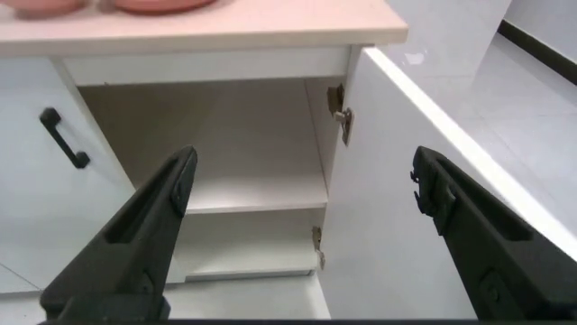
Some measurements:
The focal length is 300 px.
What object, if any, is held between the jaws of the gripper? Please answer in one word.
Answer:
Nothing
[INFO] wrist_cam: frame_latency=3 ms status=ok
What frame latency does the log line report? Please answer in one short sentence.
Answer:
The reported frame latency is 3 ms.
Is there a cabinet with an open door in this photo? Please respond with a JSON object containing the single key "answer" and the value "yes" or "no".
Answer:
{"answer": "yes"}
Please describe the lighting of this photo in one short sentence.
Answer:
The scene is evenly and brightly lit, with softer shadow inside the cabinet.
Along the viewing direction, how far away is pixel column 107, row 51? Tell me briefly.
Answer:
Somewhere near 313 mm.
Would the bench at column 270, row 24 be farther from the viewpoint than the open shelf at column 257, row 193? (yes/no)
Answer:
no
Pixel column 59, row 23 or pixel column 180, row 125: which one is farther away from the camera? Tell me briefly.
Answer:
The more distant is pixel column 180, row 125.
